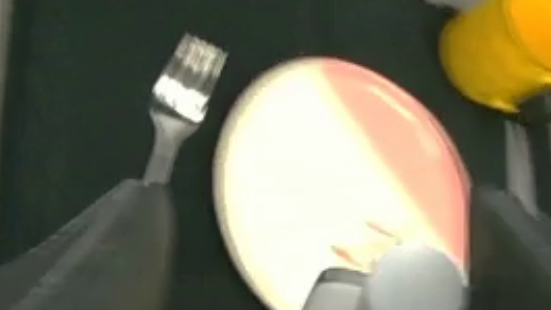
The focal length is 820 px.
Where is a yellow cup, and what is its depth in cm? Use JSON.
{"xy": [510, 50], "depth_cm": 63.1}
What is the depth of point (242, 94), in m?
0.571
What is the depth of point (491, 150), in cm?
68.1
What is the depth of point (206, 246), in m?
0.516
